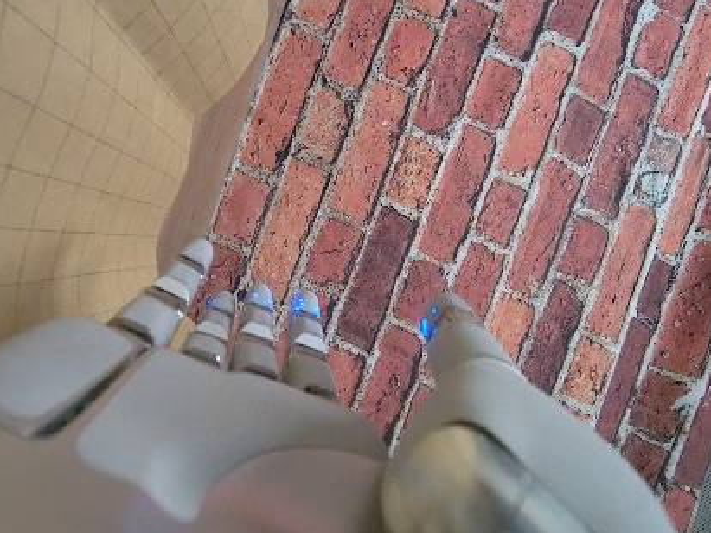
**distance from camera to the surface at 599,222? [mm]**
623

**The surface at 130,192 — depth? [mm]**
235

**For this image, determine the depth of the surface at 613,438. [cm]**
65.0

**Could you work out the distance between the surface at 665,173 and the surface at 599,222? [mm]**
122

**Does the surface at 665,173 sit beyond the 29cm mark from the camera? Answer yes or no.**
Yes.

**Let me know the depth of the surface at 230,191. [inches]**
20.0

